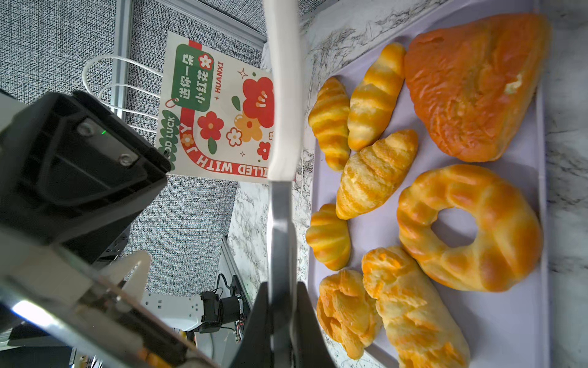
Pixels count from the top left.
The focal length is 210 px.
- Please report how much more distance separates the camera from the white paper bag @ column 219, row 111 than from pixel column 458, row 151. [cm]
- approx. 18.2 centimetres
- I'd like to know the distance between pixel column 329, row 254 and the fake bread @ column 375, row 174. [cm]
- approx. 12.9 centimetres
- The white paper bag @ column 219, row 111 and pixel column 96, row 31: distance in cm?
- approx. 50.1 centimetres
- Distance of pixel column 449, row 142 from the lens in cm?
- approx. 18.8 centimetres
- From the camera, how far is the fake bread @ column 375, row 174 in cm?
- approx. 23.9 centimetres
